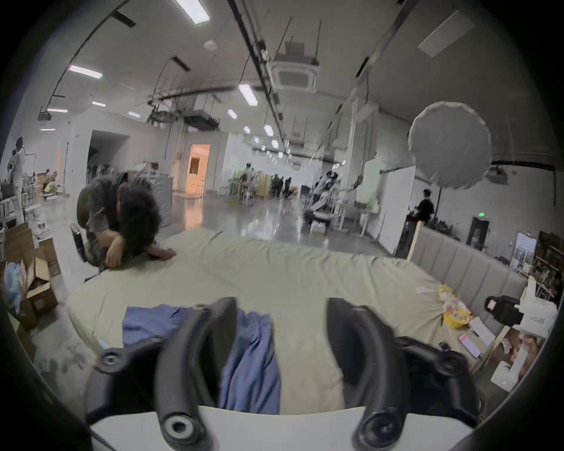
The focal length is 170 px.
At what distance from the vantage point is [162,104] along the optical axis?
4.527 meters

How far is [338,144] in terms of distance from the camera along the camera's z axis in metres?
6.725

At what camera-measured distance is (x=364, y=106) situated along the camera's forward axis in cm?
335.8

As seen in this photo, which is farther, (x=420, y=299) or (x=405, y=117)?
(x=405, y=117)

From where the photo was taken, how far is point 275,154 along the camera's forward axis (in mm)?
7339

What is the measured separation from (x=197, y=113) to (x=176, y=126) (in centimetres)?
152.8

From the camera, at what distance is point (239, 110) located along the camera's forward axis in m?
6.176

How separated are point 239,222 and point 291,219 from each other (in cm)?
163.4

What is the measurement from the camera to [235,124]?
260.36 inches

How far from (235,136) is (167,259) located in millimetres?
7595

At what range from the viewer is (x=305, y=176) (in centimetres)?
740.8

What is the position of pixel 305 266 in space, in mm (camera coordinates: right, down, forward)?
(132, 234, 949)

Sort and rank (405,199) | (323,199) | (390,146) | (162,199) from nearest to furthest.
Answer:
(162,199) → (405,199) → (323,199) → (390,146)

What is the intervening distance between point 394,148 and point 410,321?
295.63 inches

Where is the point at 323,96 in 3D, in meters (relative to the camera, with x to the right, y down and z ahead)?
(1.704, -5.320, 5.391)

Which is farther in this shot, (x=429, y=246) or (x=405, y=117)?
(x=405, y=117)

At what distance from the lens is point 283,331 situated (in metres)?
0.461

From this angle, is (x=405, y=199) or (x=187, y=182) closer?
(x=405, y=199)

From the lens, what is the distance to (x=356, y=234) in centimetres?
417.6

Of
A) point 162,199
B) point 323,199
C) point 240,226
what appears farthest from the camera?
point 323,199

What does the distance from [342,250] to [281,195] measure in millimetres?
5055

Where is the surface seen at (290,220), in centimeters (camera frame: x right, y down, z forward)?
(24.0, -17.3, 463.7)

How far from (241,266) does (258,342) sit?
0.465m
